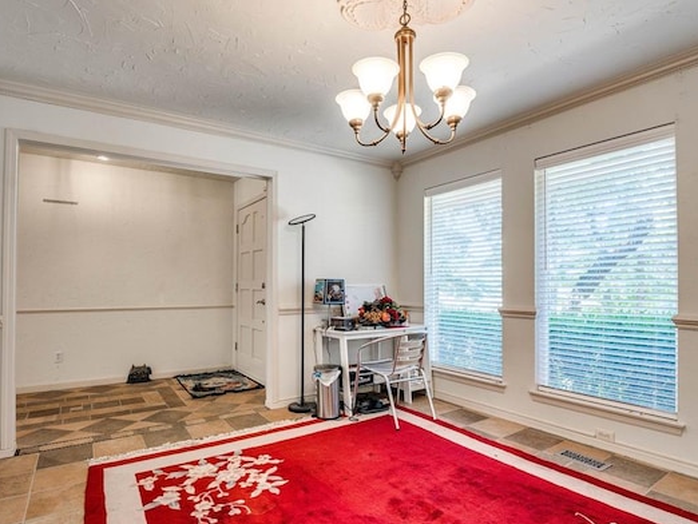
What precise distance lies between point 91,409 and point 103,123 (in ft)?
8.56

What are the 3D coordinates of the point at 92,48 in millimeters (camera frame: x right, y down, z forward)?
(-1542, -1278, 2556)

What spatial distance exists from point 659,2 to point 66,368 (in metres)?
5.99

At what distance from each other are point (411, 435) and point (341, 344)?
96 centimetres

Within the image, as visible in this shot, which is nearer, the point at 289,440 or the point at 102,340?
the point at 289,440

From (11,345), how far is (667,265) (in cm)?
445

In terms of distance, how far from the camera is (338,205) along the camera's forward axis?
4.48 metres

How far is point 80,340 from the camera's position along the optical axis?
189 inches

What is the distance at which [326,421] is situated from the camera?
3.54 metres

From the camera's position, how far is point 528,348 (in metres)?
3.44

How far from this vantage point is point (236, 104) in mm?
3333

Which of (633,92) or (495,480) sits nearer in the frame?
(495,480)

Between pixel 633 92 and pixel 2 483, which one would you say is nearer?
pixel 2 483

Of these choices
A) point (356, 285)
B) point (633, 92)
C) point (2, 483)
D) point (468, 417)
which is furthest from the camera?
point (356, 285)

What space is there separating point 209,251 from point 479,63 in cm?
419

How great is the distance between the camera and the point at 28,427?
11.2 feet

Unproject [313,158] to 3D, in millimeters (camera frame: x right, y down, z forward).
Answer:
(-363, -1052, 4306)

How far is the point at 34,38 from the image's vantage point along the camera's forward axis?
244 cm

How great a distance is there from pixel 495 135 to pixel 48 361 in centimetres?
526

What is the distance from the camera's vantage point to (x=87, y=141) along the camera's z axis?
3.20 m

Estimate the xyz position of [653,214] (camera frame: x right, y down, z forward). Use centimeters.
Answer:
(202, -31, 278)

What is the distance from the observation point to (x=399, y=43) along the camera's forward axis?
1.98 metres

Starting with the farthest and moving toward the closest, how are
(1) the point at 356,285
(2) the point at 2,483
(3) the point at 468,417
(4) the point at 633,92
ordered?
(1) the point at 356,285 → (3) the point at 468,417 → (4) the point at 633,92 → (2) the point at 2,483
